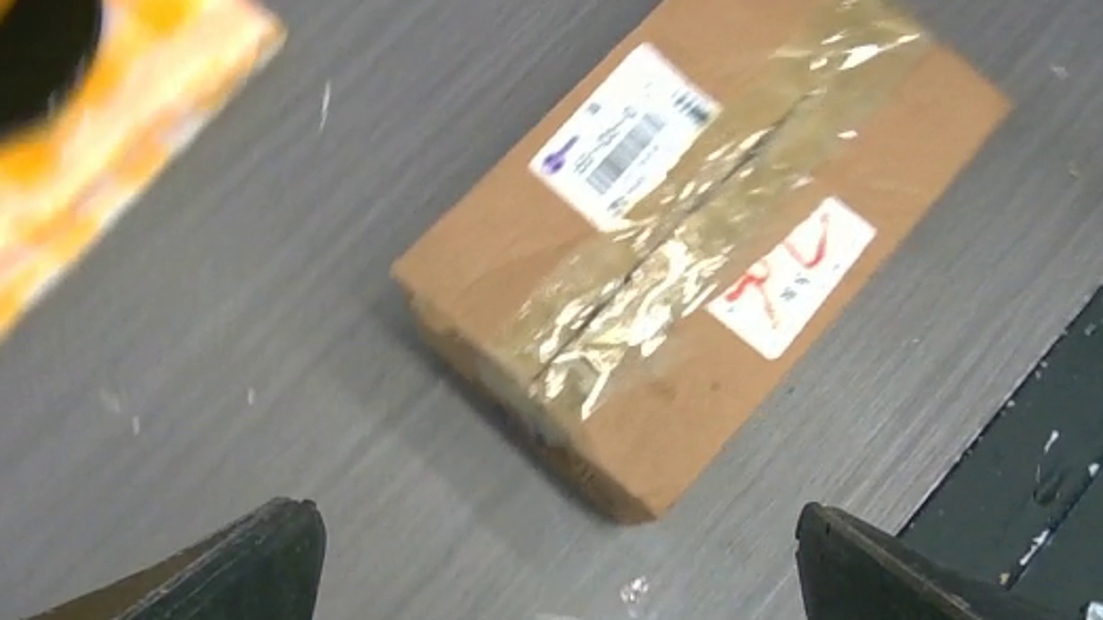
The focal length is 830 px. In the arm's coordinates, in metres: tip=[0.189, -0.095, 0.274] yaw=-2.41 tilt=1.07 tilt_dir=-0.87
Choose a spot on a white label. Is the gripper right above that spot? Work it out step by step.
White label: pixel (781, 292)
Going straight down, the gripper lands at: (523, 555)
Offset right in the image ≈ 0.103 m
Offset up in the image ≈ 0.105 m
Image right, in the arm's axes = (cos(yaw), sin(yaw)) = (cos(-2.41), sin(-2.41)) = (-0.744, -0.668)
Image up, in the arm's axes = (-sin(yaw), cos(yaw)) = (0.668, -0.744)
Move = offset right × image right + offset up × image up = 0.103 × (-0.744, -0.668) + 0.105 × (0.668, -0.744) = (-0.006, -0.147) m
Goal = tip + move = (0.189, -0.095) + (-0.006, -0.147) = (0.183, -0.242) m
Length of the move = √((-0.006)² + (-0.147)²) = 0.147 m
Lined up (within 0.02 m)? 0.147 ≥ 0.02, so no
